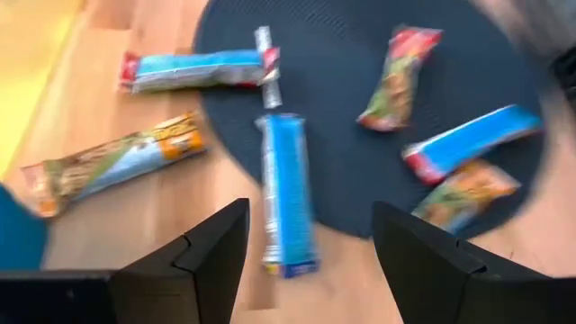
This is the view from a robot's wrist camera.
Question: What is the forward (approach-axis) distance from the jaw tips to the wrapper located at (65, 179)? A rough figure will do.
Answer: 9 cm ahead.

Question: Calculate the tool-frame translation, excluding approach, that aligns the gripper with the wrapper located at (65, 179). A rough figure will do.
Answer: It's 17 cm to the left and 2 cm down.

